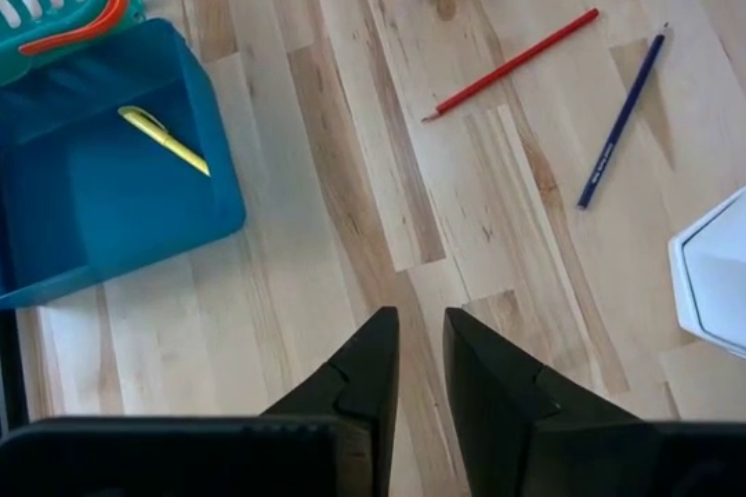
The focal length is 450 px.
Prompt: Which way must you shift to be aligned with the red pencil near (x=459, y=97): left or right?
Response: right

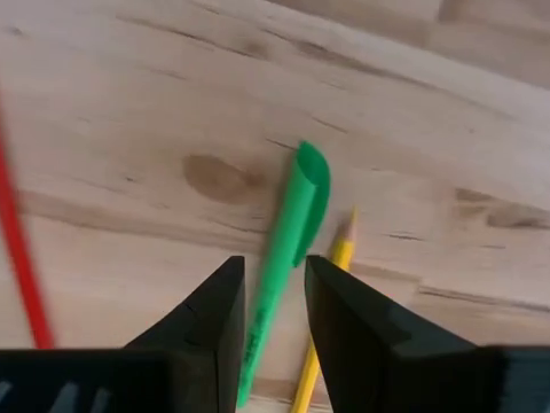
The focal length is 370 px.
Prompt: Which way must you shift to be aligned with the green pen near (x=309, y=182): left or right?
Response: right

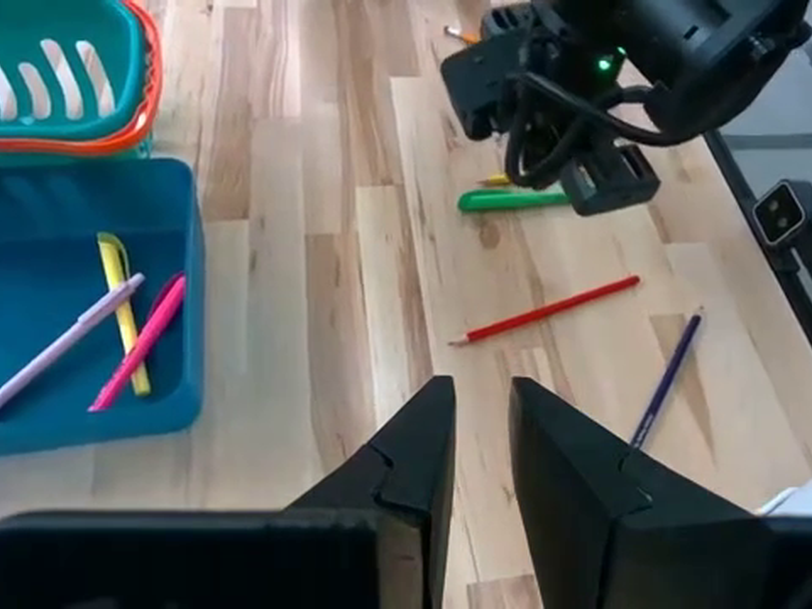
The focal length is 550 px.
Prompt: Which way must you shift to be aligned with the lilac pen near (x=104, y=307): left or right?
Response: left

